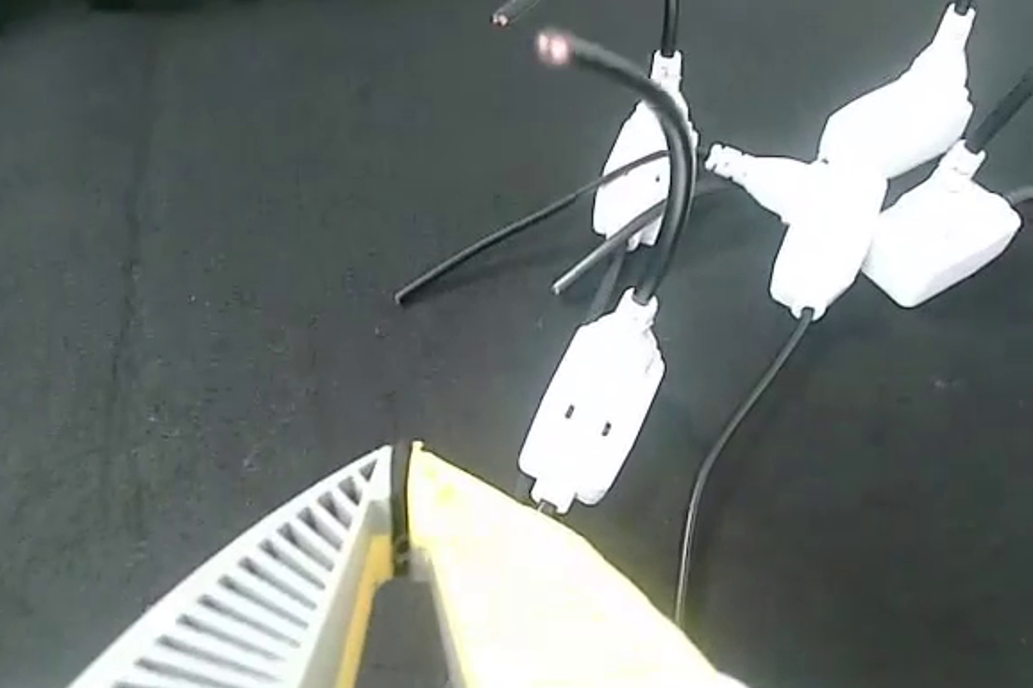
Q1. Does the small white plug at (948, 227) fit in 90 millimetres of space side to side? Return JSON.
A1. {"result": true}

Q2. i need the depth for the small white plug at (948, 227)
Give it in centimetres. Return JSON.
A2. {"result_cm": 28.1}

